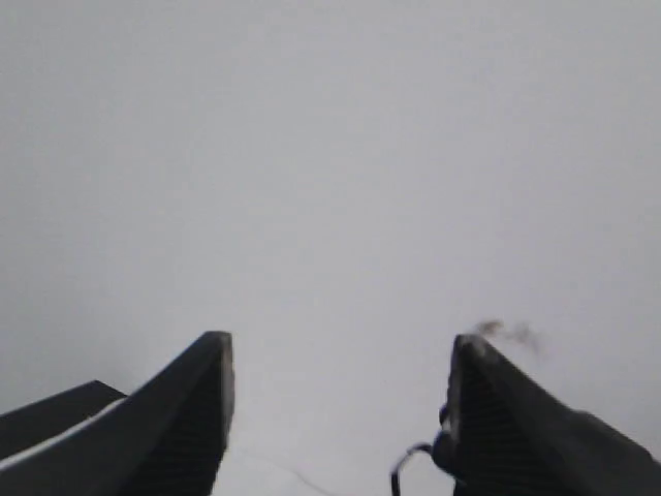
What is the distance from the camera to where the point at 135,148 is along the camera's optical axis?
521 millimetres

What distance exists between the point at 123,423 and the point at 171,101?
466 mm

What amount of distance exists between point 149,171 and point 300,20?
0.213 meters

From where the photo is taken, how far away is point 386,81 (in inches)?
16.95

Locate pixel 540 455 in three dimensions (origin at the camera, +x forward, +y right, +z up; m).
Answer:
(0.077, 0.031, -0.034)

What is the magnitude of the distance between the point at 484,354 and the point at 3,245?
638mm

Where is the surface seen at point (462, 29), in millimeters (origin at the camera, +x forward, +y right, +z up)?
(407, 104, 156)

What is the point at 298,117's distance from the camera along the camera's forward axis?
46.0 centimetres

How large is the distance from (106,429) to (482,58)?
0.397m

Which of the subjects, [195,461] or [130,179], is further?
[130,179]

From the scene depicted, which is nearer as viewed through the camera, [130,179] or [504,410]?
[504,410]

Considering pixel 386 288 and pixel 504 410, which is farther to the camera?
pixel 386 288

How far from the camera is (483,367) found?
0.101 meters

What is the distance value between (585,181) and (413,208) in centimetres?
13.2

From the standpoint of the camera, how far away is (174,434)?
86mm

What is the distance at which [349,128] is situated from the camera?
1.463ft

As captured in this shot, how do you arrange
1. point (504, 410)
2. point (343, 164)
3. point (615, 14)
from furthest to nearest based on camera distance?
point (343, 164) → point (615, 14) → point (504, 410)

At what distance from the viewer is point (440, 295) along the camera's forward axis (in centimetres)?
43.8

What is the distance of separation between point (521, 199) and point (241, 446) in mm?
365

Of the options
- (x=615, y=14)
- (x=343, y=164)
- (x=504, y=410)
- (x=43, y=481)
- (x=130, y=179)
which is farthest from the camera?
(x=130, y=179)

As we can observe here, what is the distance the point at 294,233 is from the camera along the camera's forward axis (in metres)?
0.476

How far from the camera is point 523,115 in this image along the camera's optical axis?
40.0 cm

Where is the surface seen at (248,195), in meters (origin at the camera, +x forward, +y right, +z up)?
(0.487, -0.079, 0.029)
